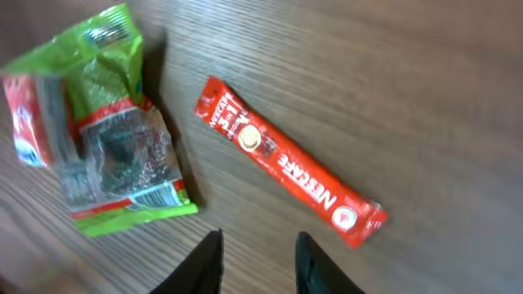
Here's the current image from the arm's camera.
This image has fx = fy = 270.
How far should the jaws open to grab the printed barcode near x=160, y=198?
0.017 meters.

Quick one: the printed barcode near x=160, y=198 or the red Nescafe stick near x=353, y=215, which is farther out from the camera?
The printed barcode.

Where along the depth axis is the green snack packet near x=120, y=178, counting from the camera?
0.212 meters.

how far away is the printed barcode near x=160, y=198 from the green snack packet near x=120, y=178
0.038 meters.

